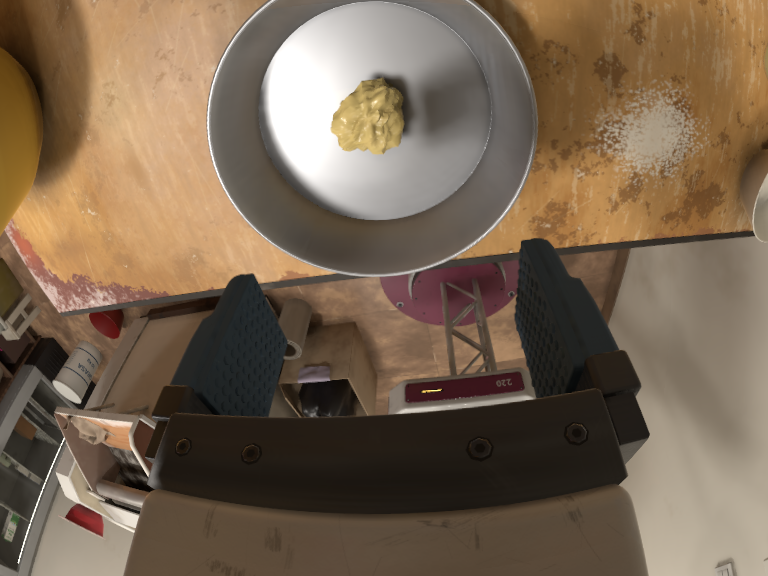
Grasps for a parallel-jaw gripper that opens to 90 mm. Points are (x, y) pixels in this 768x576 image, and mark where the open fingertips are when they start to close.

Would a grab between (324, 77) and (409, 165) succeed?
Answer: Yes

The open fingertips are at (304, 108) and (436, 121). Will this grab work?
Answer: Yes

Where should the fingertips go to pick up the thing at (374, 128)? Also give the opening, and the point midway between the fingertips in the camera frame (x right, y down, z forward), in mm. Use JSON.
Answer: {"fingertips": [[324, 100], [419, 128]], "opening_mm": 67, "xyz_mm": [-8, -117, 226]}

